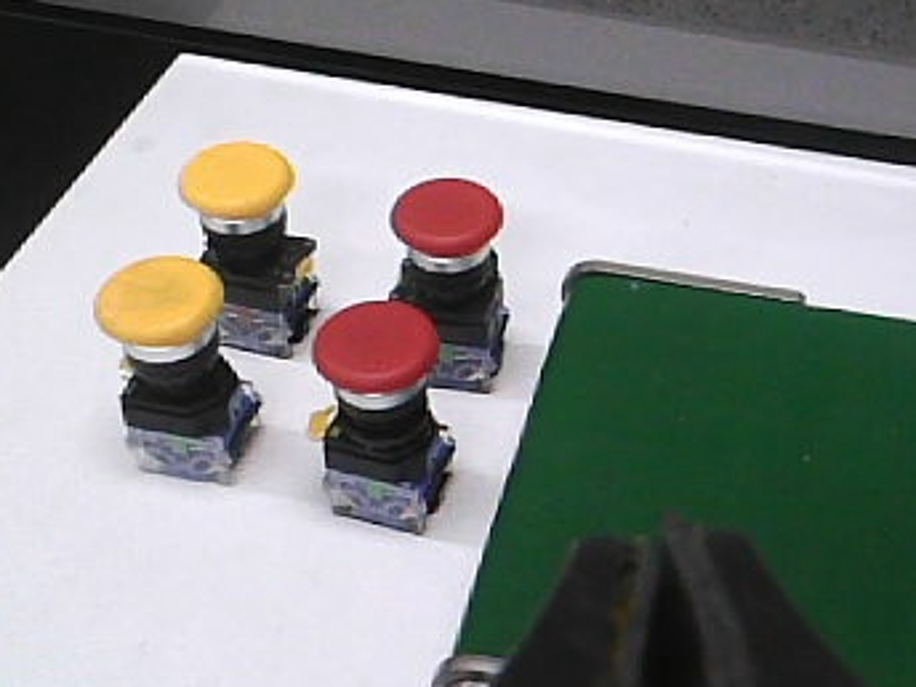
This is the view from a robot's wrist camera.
> In the picture, would the red button at (446, 217) be moved right or left to get to the yellow button at (161, 299)?
Left
> Considering the gripper fingers open to 8 centimeters, is the yellow button at (161, 299) too wide to fit between them? (Y/N)
N
> Is the width of the red button at (446, 217) greater than 8.3 centimeters? (Y/N)
N
